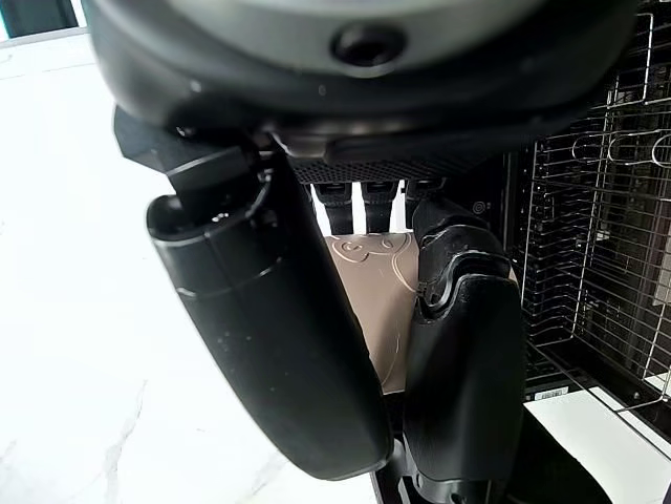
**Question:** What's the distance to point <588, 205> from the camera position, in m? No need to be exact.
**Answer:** 0.46 metres

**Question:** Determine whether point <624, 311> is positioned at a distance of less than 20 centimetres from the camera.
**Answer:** No

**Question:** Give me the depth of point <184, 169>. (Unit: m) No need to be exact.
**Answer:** 0.06 metres

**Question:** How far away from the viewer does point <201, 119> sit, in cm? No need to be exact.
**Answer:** 6 centimetres

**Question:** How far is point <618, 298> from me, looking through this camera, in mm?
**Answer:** 488 millimetres

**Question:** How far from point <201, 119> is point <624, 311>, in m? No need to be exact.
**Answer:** 0.64 metres

